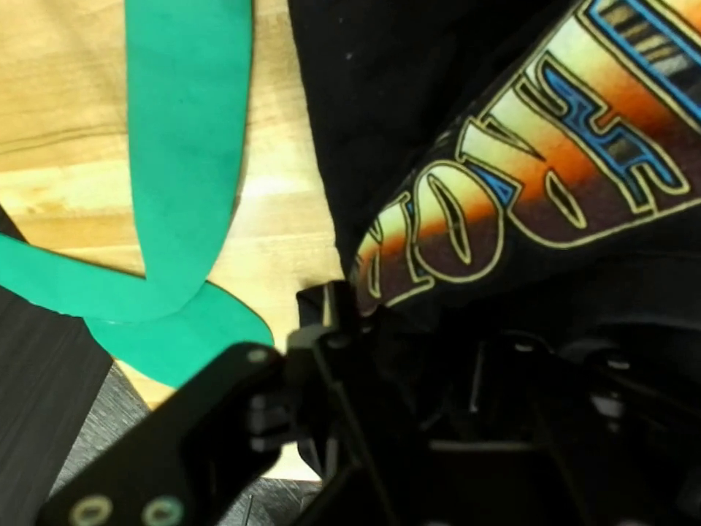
I'm trying to tell which is farther from the camera, the black cloth at pixel (364,94) or the flat green strap at pixel (188,147).
flat green strap
I'm trying to tell which is farther from the camera, the spot at pixel (304,282) or the spot at pixel (296,408).
spot at pixel (304,282)
I'm trying to tell which is farther from the camera, the spot at pixel (472,389) or the spot at pixel (179,28).
spot at pixel (179,28)
I'm trying to tell which is farther from the camera, the spot at pixel (322,361) or the spot at pixel (28,47).
spot at pixel (28,47)
Please give distance of the black cloth at pixel (364,94) from the spot at pixel (179,28). (Unit: mm)
76
